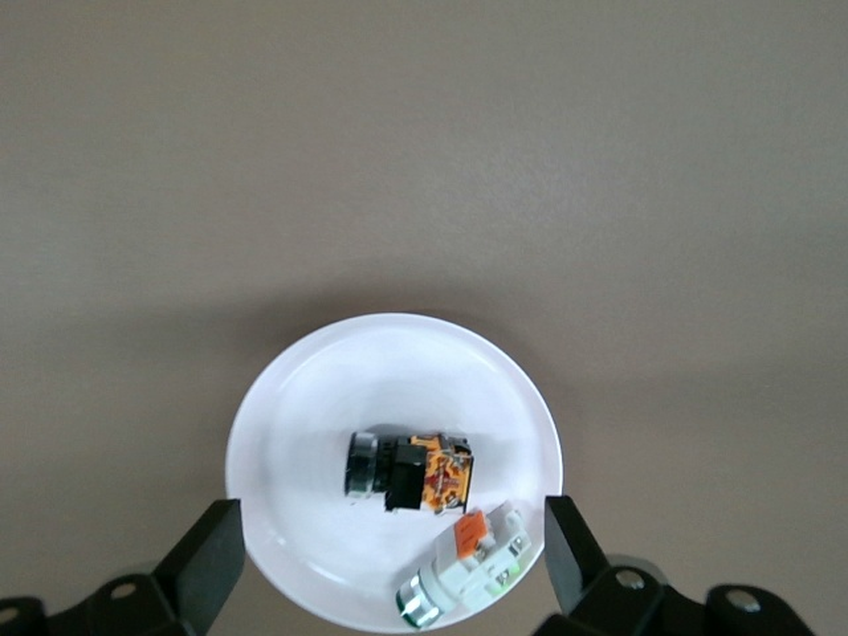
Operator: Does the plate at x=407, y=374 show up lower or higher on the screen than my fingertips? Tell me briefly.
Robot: The plate at x=407, y=374 is higher in the image.
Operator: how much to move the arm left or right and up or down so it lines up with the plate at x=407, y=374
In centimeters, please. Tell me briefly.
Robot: Correction is 0.1 cm right and 1.3 cm up.
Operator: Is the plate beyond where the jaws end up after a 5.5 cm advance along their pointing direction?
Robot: Yep
